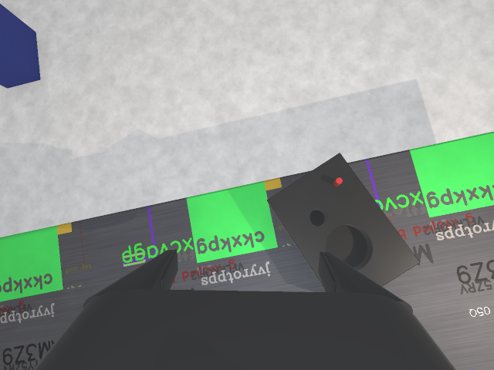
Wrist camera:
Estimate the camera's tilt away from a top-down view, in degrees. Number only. 10
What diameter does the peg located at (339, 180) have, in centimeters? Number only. 0.5
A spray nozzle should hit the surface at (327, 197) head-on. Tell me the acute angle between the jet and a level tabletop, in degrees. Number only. 90
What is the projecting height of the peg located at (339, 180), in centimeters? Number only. 1.5
